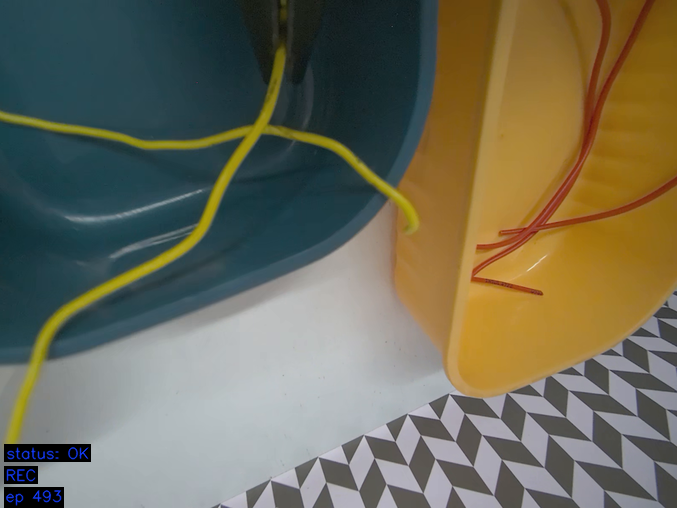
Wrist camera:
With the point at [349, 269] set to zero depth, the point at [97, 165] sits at -0.093 m.
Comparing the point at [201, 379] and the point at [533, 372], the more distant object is the point at [533, 372].
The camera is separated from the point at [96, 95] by 0.094 m.
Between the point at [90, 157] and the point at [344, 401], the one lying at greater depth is the point at [344, 401].
